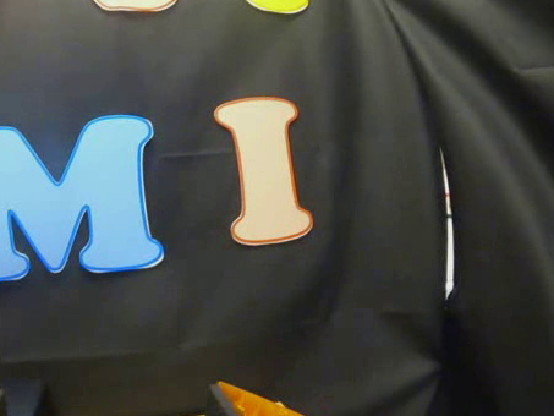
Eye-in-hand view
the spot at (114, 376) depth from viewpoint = 588 millimeters
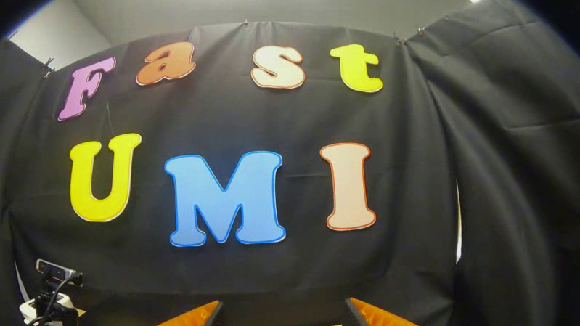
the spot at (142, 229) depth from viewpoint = 560 millimeters
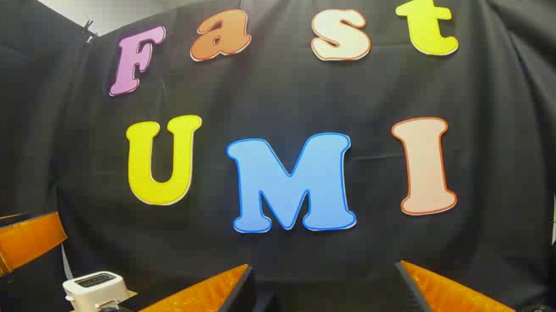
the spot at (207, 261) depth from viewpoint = 751 millimeters
